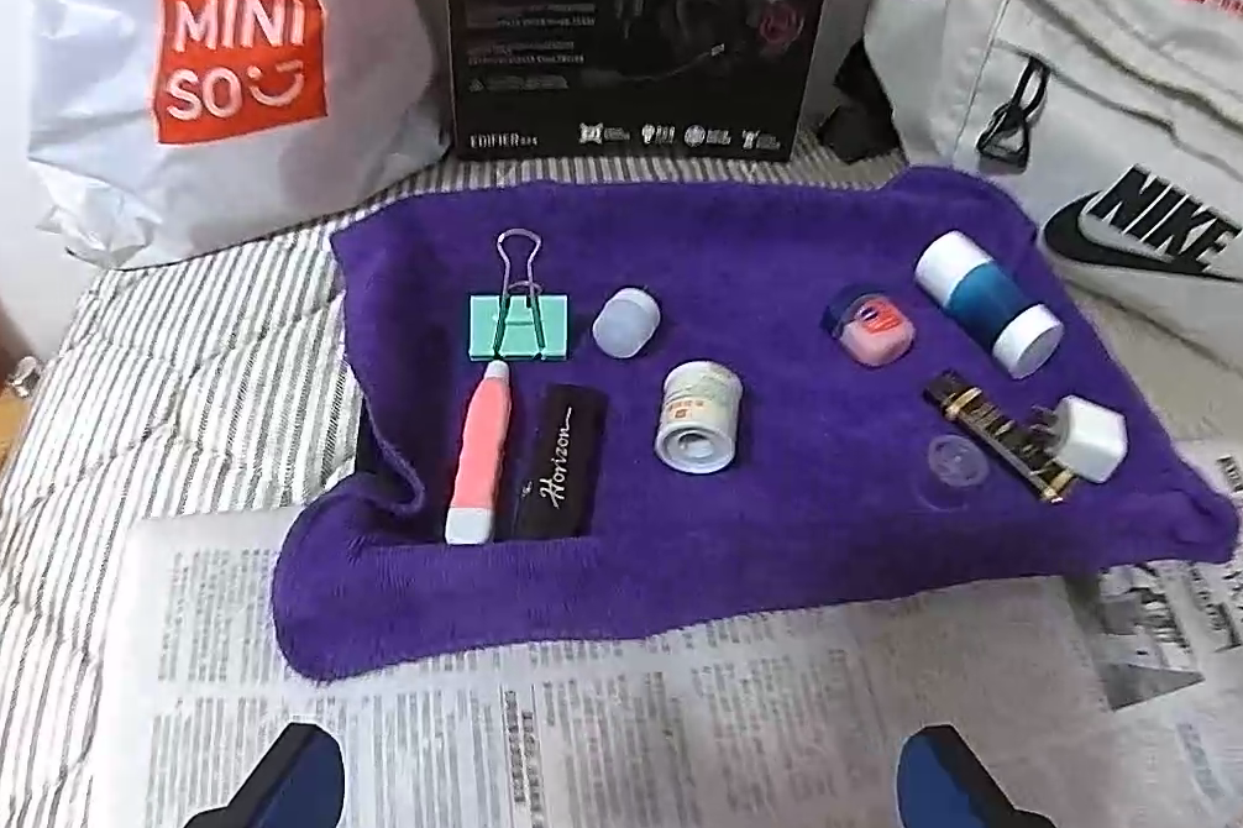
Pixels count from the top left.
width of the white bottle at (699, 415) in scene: 28mm
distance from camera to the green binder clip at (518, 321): 309mm
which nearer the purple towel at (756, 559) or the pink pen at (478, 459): The purple towel
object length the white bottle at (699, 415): 43mm
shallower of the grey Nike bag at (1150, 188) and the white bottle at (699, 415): The white bottle
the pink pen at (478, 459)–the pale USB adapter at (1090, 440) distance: 254mm
